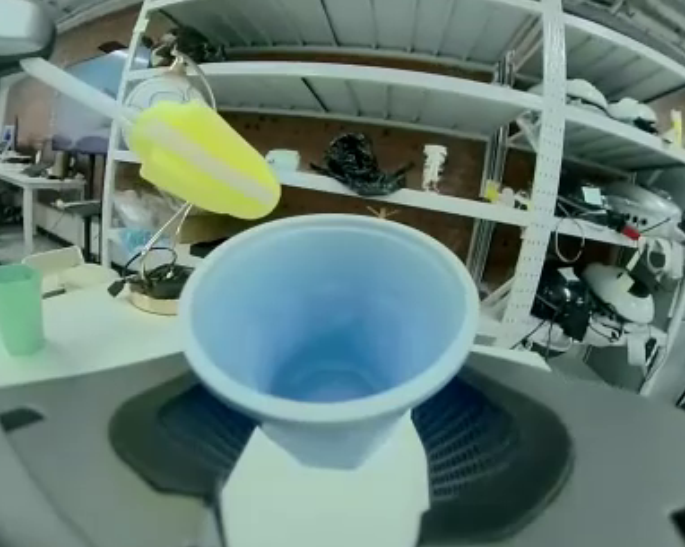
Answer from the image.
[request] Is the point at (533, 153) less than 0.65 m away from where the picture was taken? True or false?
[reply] false
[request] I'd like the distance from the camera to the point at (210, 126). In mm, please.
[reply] around 127 mm
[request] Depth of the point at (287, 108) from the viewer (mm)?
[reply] around 1455 mm
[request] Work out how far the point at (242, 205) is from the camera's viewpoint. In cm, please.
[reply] around 16.4 cm
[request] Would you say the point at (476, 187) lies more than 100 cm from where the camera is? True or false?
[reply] true
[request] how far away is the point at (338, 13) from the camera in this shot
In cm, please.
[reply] around 95.2 cm
